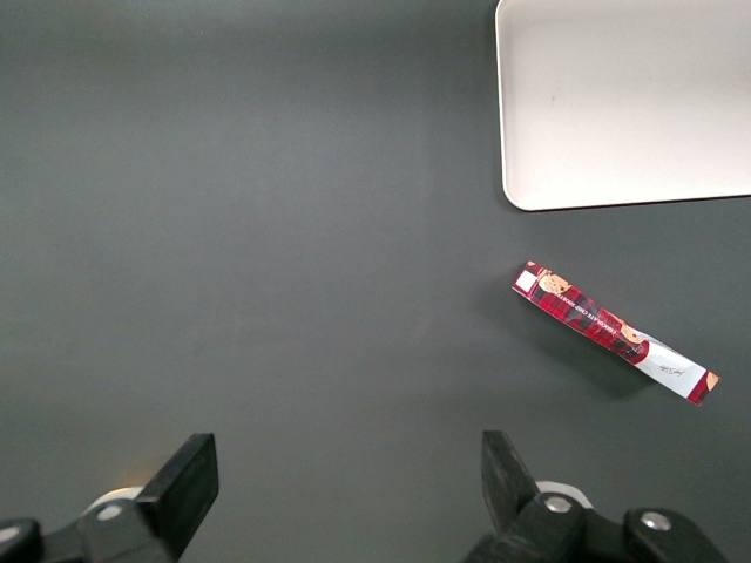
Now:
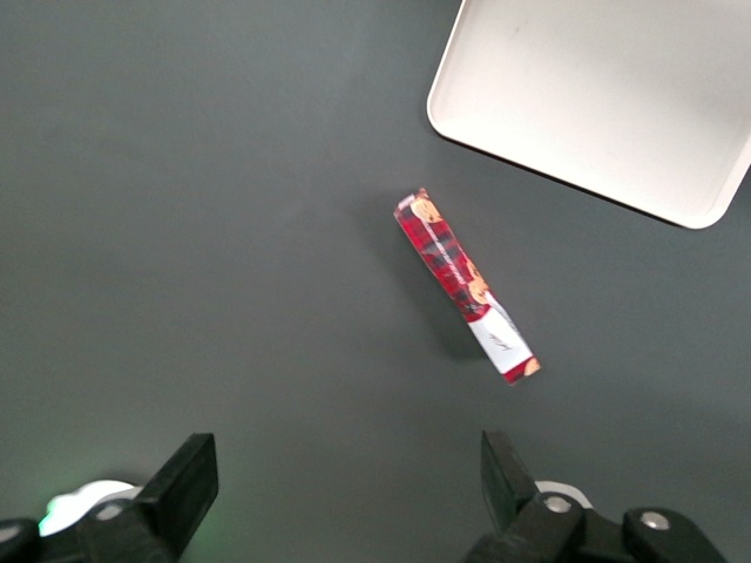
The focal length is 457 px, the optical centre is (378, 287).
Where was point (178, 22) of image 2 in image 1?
[272, 215]
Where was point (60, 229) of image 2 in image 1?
[231, 424]
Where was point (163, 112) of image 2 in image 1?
[284, 291]
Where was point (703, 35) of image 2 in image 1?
[720, 30]
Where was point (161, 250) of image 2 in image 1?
[321, 407]
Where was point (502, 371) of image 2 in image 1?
[685, 395]
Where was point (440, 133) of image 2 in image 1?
[524, 208]
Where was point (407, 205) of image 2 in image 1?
[535, 285]
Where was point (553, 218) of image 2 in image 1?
[656, 236]
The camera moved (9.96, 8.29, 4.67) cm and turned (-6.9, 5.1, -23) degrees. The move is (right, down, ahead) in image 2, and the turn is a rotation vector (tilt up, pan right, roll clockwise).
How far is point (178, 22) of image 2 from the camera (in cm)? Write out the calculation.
Same point in image 1: (272, 215)
Lens distortion: small
Without the rotation = (272, 215) rotated by (6.9, -5.1, 23) degrees = (275, 110)
Disparity in x = 275 - 178 = 97 px
Pixels from centre = 275 - 378 = -103 px
Depth = (focal length * move right - pixels from centre * move ahead) / disparity = (457 * 9.96 - (-103) * 4.67) / 97 = (4551.72 - (-481.01)) / 97 = 5032.73 / 97 = 51.9 cm
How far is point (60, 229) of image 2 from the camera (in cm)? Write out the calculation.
Same point in image 1: (231, 424)
Lens distortion: small
Without the rotation = (231, 424) rotated by (6.9, -5.1, 23) degrees = (157, 294)
Disparity in x = 157 - 60 = 97 px
Pixels from centre = 157 - 378 = -221 px
Depth = (focal length * move right - pixels from centre * move ahead) / disparity = (457 * 9.96 - (-221) * 4.67) / 97 = (4551.72 - (-1032.07)) / 97 = 5583.79 / 97 = 57.6 cm
